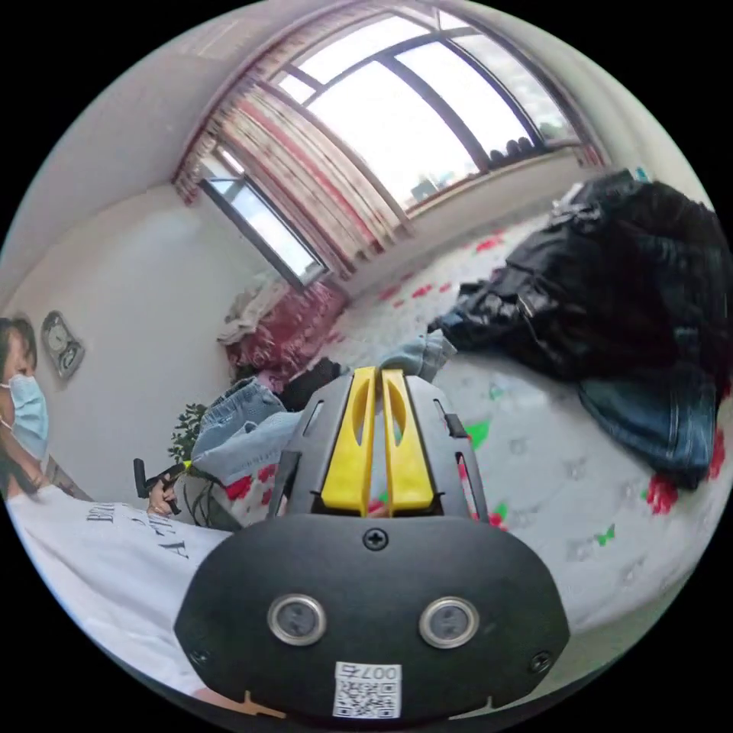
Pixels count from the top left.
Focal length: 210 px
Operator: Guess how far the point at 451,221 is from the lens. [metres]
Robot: 1.26 metres.
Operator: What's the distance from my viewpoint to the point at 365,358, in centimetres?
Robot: 98 centimetres.
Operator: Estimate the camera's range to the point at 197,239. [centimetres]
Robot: 134 centimetres.
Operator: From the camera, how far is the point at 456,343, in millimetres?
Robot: 573 millimetres.
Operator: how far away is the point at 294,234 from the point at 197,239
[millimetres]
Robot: 954 millimetres.
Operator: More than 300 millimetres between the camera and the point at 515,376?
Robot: Yes.
